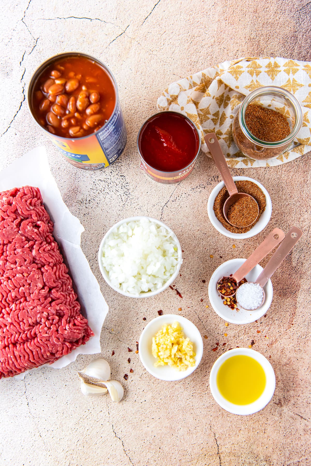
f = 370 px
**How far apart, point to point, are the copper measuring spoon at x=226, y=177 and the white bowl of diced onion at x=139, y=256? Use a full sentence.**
The copper measuring spoon at x=226, y=177 and the white bowl of diced onion at x=139, y=256 sit about 0.115 metres from each other.

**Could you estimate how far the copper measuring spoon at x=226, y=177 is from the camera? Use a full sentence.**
The range from the camera to the copper measuring spoon at x=226, y=177 is 0.361 metres.

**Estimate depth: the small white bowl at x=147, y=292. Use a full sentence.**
The small white bowl at x=147, y=292 sits 0.350 metres from the camera.

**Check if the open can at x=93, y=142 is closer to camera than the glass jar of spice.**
Yes.

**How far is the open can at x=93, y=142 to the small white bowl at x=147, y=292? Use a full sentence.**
A straight line from the open can at x=93, y=142 to the small white bowl at x=147, y=292 would be 0.146 metres long.

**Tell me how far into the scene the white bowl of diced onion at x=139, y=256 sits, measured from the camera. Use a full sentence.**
The distance between the camera and the white bowl of diced onion at x=139, y=256 comes out to 0.344 metres.

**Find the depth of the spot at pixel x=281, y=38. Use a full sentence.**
From where the picture was taken, the spot at pixel x=281, y=38 is about 0.391 metres away.

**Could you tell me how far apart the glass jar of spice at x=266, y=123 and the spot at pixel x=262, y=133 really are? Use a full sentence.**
The direct distance between the glass jar of spice at x=266, y=123 and the spot at pixel x=262, y=133 works out to 0.012 metres.

